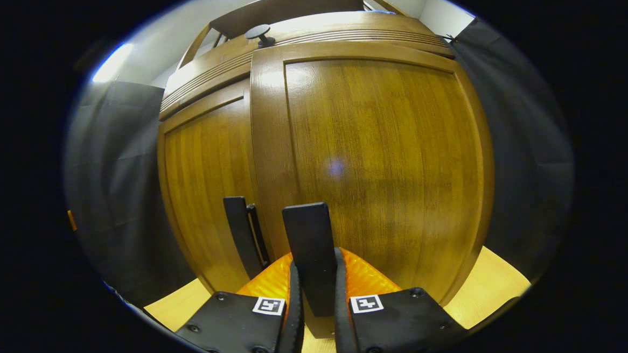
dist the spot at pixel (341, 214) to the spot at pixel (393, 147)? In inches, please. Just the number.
3.2
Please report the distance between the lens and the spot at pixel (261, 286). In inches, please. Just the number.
3.1
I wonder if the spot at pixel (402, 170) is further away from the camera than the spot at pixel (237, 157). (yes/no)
no
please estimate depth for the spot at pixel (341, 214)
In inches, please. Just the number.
5.8
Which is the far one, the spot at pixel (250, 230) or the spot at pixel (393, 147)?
spot at pixel (250, 230)
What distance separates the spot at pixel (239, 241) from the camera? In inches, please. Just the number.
7.5
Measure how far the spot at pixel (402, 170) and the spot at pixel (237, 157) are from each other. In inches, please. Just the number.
7.7
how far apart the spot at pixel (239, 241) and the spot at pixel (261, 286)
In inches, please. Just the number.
5.1
